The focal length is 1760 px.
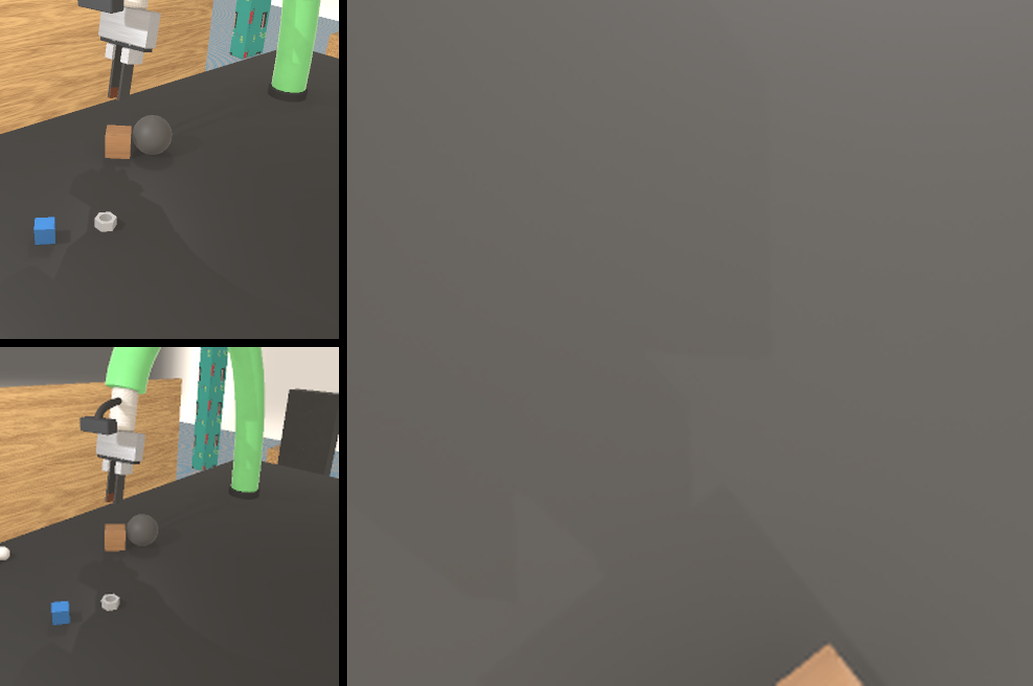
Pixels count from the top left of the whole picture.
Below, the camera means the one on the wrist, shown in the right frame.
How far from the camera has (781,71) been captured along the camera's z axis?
250 mm

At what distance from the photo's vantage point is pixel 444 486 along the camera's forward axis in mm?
248

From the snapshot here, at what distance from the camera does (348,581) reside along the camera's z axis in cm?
24.7

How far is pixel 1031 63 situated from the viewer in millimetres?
249

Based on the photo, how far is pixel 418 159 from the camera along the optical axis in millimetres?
250

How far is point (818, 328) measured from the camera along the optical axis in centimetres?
24.8

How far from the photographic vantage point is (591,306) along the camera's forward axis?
0.249 metres
